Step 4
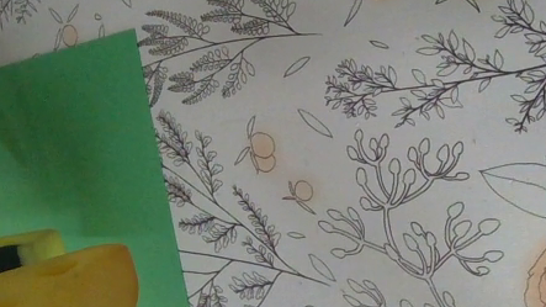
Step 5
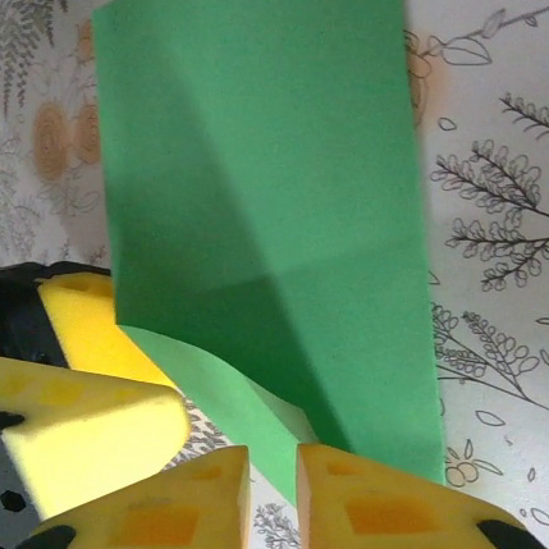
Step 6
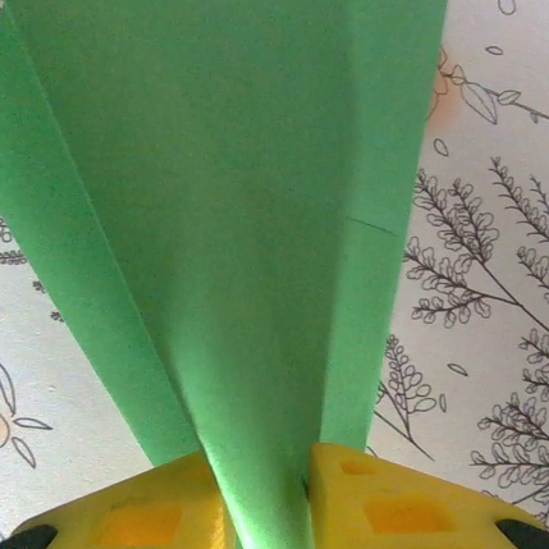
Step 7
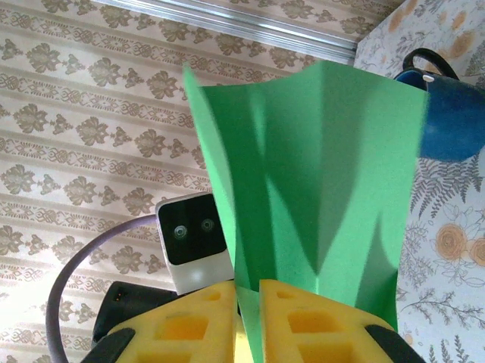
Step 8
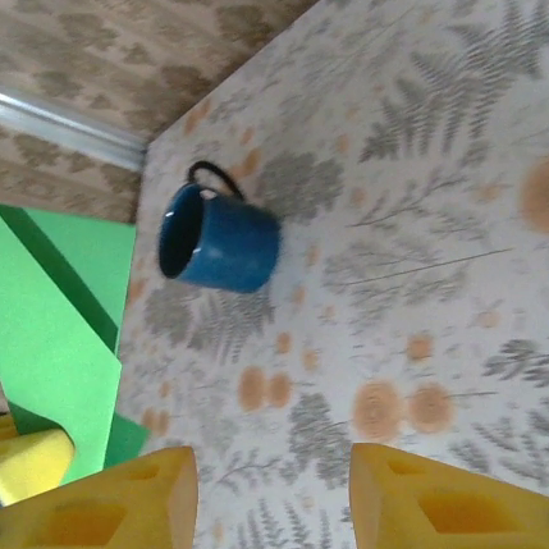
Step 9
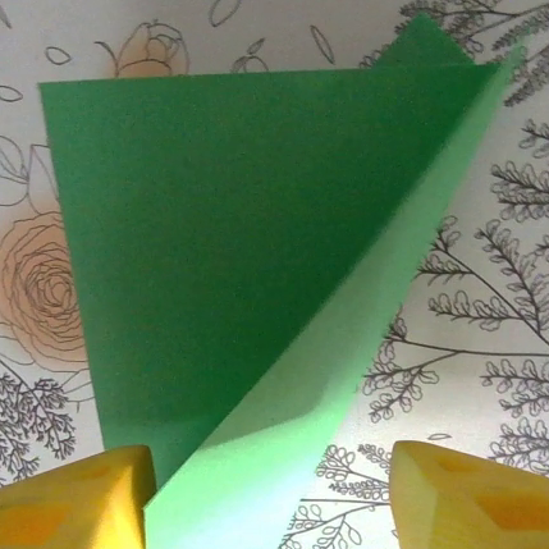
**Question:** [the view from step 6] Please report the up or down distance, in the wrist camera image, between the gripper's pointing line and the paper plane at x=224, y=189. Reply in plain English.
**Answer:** Just 4.5 cm up.

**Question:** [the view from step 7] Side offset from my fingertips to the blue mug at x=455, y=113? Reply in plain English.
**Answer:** Approximately 20.2 cm to the right.

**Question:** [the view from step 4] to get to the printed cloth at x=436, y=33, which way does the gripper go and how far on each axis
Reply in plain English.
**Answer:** You'd move 2.6 cm to the right, 2.8 cm up and 5.6 cm forward.

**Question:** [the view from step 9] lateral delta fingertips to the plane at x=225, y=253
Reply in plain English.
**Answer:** For the plane at x=225, y=253: 1.0 cm to the left.

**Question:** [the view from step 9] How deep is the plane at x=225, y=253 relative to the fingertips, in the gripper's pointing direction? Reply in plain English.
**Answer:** 2.7 cm.

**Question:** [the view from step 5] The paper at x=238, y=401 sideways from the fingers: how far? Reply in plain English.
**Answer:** 0.9 cm to the left.

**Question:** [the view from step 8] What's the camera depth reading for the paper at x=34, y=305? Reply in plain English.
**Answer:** Looks like 20.7 cm.

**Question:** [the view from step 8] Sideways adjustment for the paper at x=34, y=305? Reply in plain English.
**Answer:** Probably 9.8 cm to the left.

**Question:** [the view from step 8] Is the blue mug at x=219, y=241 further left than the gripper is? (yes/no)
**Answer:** yes

